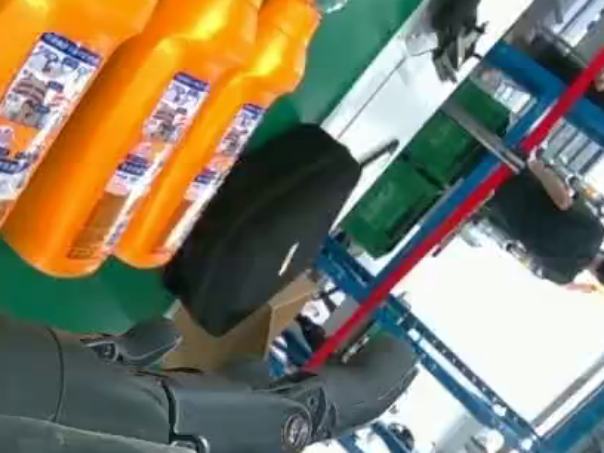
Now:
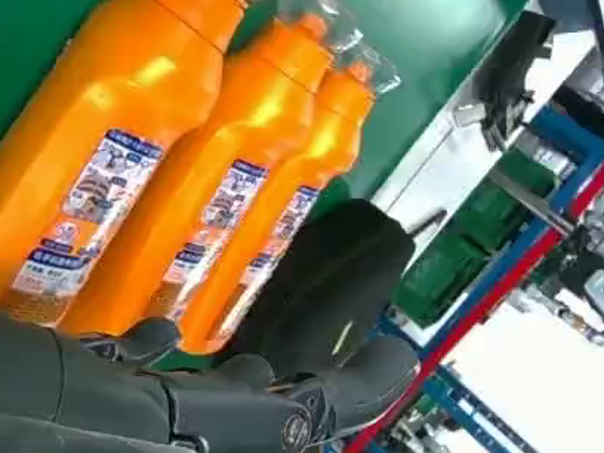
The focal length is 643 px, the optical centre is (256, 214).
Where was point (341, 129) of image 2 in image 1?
[286, 48]
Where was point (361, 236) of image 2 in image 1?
[308, 159]
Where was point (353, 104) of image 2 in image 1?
[298, 22]
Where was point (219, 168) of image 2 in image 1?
[161, 79]
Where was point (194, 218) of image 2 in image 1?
[136, 129]
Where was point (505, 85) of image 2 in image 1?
[458, 14]
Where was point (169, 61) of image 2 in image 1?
out of view
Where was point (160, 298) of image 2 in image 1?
[103, 208]
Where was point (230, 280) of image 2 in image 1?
[174, 195]
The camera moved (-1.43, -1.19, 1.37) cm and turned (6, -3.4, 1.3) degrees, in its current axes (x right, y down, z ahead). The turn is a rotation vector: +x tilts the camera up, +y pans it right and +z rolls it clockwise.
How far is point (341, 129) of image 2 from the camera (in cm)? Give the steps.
In image 1: (286, 48)
Lens distortion: small
Without the rotation = (286, 48) rotated by (-6, 3.4, -1.3) degrees = (320, 117)
Shift in x = 320 - 341 = -21 px
Pixels from centre = 320 - 256 = 64 px
Depth = (focal length · move right - pixels from centre · move ahead) / shift = (643 · (-1.43) - 64 · 1.37) / (-21) = (-919.49 - 87.68) / (-21) = -1007.17 / (-21) = 48.0 cm
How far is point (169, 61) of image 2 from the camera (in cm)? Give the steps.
In image 1: out of view, so can't triangulate
Depth by eye ≈ 30.0 cm
